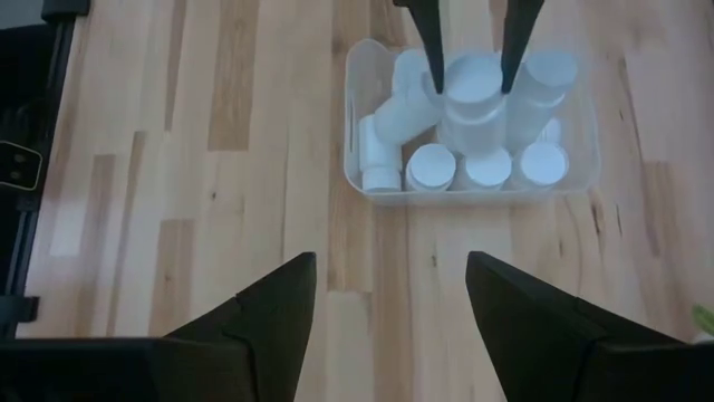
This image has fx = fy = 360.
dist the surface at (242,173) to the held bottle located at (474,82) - 9.9 in
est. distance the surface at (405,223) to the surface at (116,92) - 14.3 in
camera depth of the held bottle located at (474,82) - 8.7 in
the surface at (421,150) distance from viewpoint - 11.5 in
